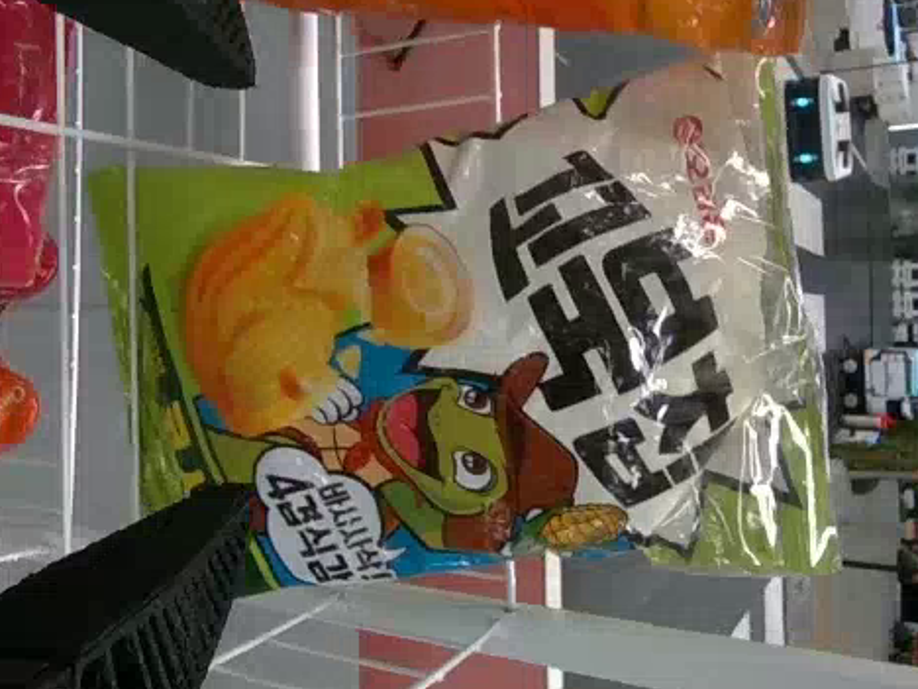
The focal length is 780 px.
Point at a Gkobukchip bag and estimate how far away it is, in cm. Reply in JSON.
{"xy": [501, 348], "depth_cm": 23.3}
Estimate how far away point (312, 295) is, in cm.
24.5
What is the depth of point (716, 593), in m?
3.97
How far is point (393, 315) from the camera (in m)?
0.24
